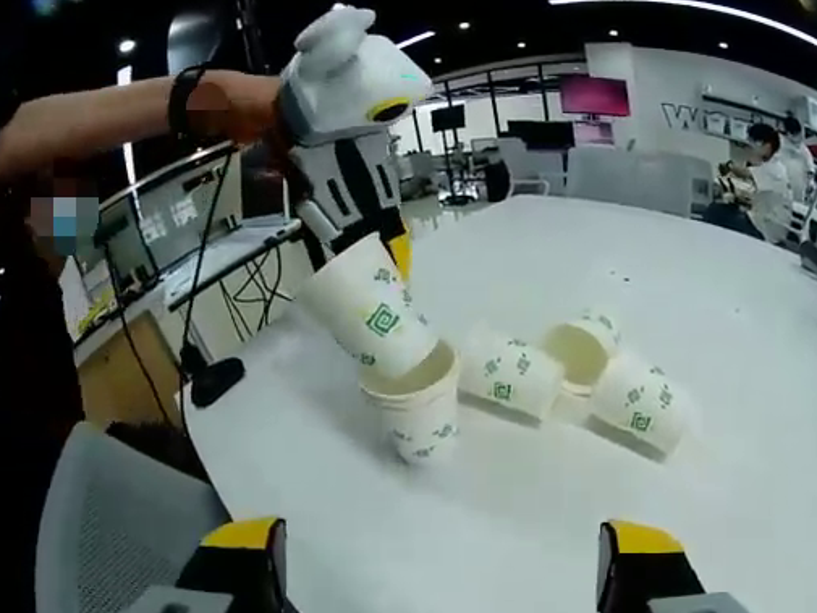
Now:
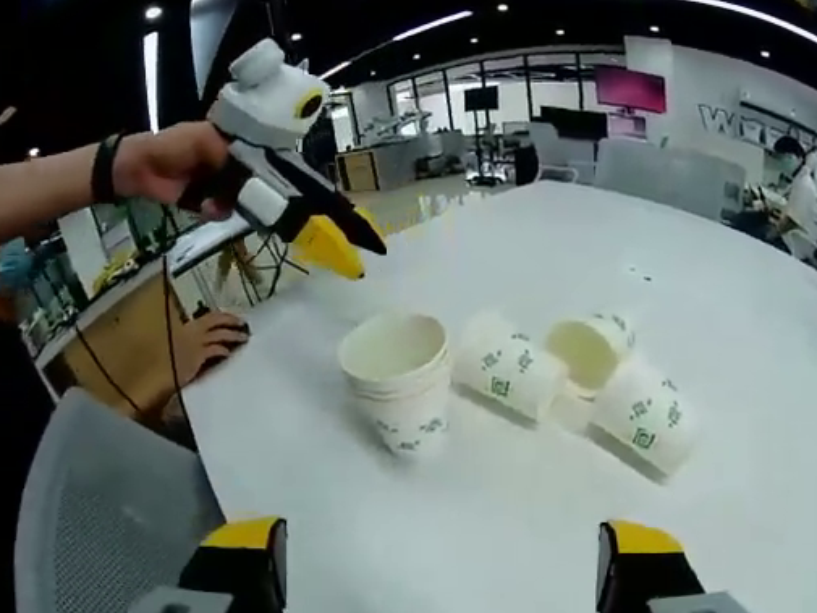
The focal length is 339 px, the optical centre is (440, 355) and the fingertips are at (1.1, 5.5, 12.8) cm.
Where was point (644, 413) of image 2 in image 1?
[639, 399]
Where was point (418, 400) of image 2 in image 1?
[428, 408]
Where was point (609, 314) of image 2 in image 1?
[595, 315]
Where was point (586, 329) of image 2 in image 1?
[576, 331]
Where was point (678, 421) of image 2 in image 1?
[670, 402]
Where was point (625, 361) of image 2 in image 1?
[614, 357]
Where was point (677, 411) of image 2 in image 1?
[667, 393]
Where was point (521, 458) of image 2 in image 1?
[526, 454]
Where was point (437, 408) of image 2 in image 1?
[447, 414]
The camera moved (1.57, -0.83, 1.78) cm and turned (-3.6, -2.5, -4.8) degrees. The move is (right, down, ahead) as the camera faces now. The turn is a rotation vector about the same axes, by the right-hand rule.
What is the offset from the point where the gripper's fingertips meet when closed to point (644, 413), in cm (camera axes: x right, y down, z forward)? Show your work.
In image 1: (639, 399)
Lens distortion: large, but it has little effect on this depth
Without the rotation = (639, 399) rotated by (3.6, 2.5, 4.8) degrees = (654, 396)
Shift in y = 396 − 413 = -17 px
Pixels from centre = 396 − 355 = 41 px
Depth = (focal length × move down − pixels from centre × move ahead) ÷ shift = (339 × (-0.83) − 41 × 1.78) ÷ (-17) = (-281.37 − 72.98) ÷ (-17) = -354.35 ÷ (-17) = 20.8 cm
Right of the camera ≈ 14.6 cm
Down from the camera ≈ 4.2 cm
From the fingertips = (right, down, depth) − fingertips = (14.6, 4.2, 20.8) − (1.1, 5.5, 12.8) = (13.5, -1.3, 8.0) cm
Between the fingers? no
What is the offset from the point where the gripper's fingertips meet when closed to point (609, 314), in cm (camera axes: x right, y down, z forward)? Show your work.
In image 1: (595, 315)
Lens distortion: too large to triangulate
Estimated depth ≈ 28.8 cm
Right of the camera ≈ 15.8 cm
Down from the camera ≈ -3.8 cm
From the fingertips = (right, down, depth) − fingertips = (15.8, -3.8, 28.8) − (1.1, 5.5, 12.8) = (14.7, -9.3, 16.0) cm
Between the fingers? no
